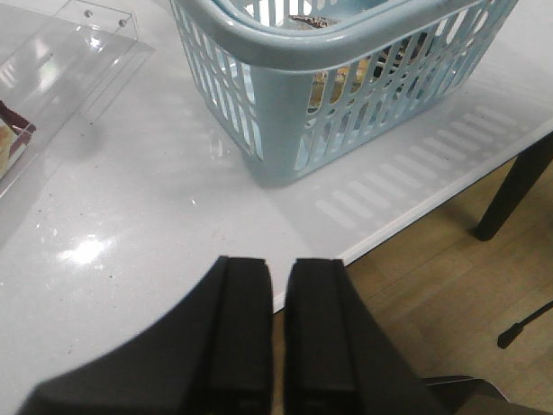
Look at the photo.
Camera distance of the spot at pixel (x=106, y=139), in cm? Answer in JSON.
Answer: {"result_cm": 42.8}
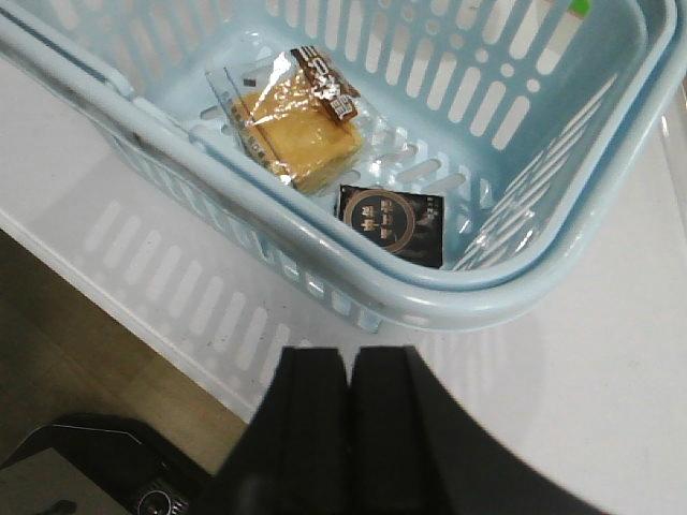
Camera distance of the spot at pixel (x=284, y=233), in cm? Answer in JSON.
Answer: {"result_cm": 18.0}
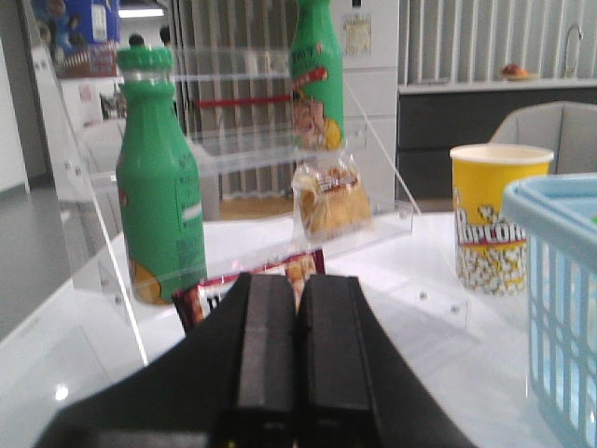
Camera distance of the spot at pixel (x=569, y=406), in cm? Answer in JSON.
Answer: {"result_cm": 33.9}
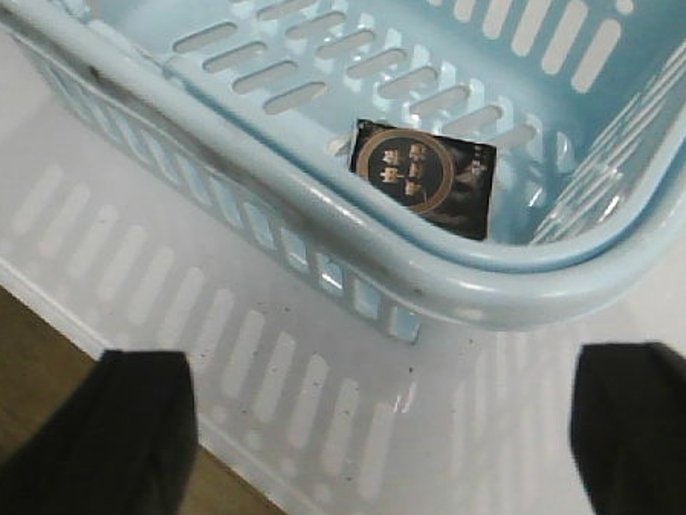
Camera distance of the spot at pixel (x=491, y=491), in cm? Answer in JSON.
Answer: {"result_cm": 35.1}
